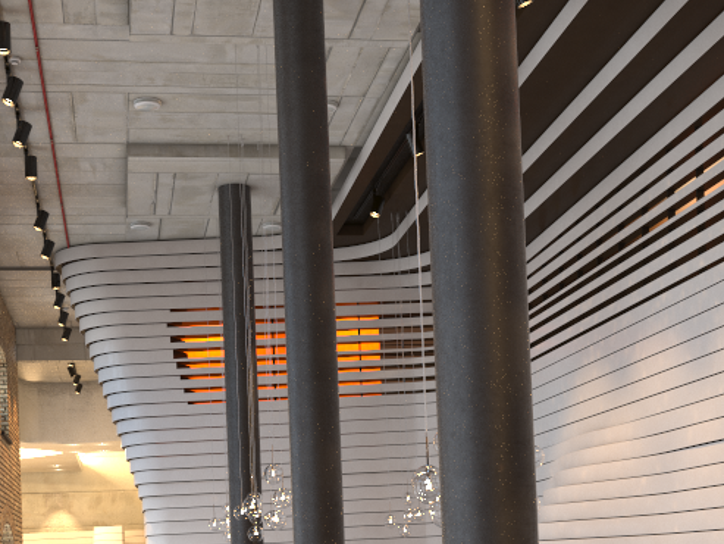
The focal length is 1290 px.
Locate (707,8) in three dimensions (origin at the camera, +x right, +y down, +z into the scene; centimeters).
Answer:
(251, -187, 1010)

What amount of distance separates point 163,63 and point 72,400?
754 inches

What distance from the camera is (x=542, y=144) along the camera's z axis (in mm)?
13196

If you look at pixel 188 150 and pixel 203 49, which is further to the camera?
pixel 188 150

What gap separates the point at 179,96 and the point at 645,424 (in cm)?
536

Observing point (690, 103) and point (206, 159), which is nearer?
point (690, 103)

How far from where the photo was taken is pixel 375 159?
47.1 feet

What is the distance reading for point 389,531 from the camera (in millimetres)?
17229

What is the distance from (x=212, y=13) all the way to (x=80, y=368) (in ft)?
60.5

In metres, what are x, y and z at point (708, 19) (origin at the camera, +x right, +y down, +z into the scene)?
(2.58, -1.83, 10.31)

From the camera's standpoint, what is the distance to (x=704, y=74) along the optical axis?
1088 centimetres

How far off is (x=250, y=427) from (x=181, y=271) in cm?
397

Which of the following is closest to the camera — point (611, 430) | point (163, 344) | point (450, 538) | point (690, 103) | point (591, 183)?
point (450, 538)

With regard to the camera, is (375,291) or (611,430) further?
(375,291)

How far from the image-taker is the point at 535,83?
39.0 feet

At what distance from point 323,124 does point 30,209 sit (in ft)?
24.4

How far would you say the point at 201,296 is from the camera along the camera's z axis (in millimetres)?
17895

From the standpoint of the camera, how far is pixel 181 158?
14.2 metres

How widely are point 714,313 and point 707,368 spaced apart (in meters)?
0.45

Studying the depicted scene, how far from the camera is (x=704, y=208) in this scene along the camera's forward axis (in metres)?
11.3

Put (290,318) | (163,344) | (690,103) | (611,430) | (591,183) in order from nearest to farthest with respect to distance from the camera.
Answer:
(290,318) < (690,103) < (611,430) < (591,183) < (163,344)

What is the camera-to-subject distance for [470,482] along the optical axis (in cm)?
489

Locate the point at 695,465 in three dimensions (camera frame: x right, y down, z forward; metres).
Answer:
(2.82, 1.62, 10.93)
